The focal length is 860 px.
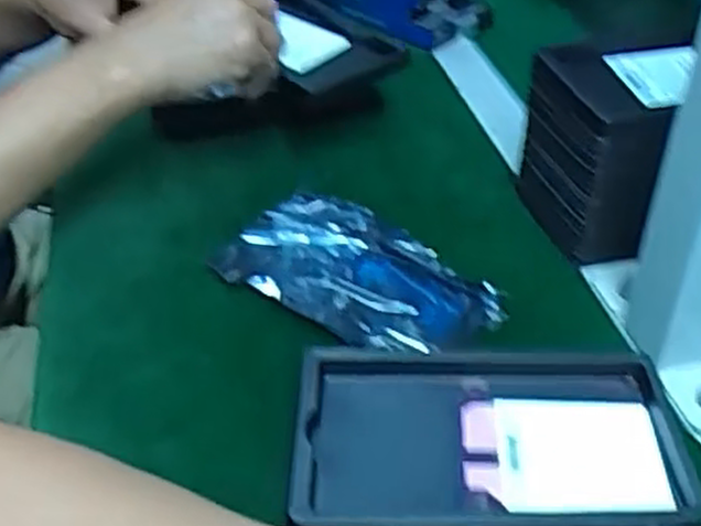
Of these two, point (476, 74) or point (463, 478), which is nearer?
point (463, 478)

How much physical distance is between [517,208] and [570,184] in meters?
0.063

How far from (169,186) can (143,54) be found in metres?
0.102

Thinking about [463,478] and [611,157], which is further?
[611,157]

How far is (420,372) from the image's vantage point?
397 millimetres

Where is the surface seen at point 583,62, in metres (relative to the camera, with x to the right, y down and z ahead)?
(0.145, -0.125, 0.513)

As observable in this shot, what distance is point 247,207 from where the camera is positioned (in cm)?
54.3

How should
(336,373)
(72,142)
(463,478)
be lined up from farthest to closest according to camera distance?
(72,142)
(336,373)
(463,478)

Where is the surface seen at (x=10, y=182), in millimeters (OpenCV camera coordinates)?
(-171, -42, 451)

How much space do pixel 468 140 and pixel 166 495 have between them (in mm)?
396

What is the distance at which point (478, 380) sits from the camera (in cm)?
39.6

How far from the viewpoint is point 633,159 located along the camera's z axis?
449 mm

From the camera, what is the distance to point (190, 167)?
594 millimetres

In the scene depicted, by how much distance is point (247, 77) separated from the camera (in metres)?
0.511

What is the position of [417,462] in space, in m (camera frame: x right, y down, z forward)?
(0.029, 0.082, 0.366)

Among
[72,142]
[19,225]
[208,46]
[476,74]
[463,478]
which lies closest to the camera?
[463,478]

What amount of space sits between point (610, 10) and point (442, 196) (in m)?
0.433

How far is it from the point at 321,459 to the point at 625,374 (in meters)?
0.147

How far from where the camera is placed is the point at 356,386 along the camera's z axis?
39.5 centimetres

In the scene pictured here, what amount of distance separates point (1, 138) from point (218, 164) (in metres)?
0.175

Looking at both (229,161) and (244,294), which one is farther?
(229,161)

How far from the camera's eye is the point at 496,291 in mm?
473

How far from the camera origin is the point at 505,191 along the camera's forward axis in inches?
22.13
